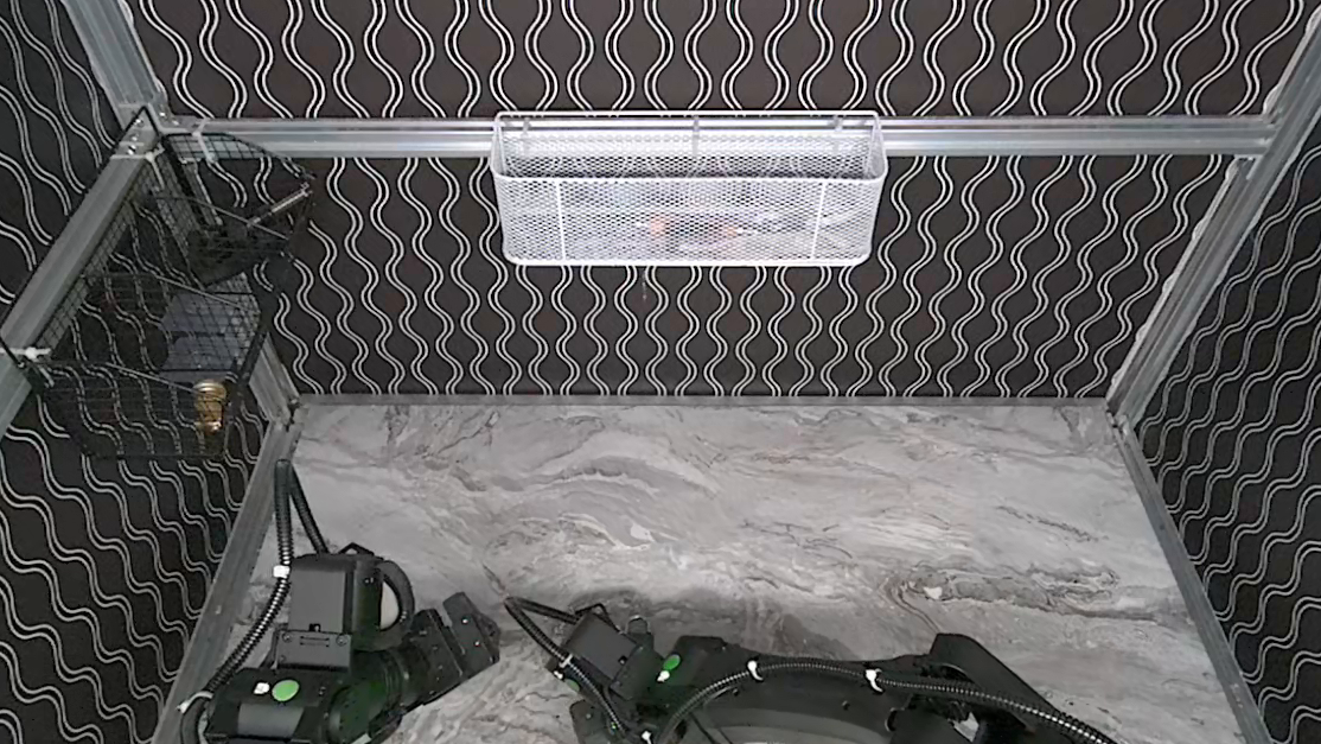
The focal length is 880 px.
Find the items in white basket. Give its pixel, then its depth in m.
(651, 224), 0.975 m
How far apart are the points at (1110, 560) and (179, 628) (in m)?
1.098
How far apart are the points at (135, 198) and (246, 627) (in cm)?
46.2
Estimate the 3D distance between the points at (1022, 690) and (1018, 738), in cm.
3.0
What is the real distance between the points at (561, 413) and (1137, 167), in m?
0.750
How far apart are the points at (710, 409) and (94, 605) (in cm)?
75.2
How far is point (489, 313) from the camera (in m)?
1.160
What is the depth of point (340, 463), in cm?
116.0
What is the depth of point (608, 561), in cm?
105.7
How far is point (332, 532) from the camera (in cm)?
109.3
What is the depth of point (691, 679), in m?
0.683
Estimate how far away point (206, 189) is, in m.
0.996
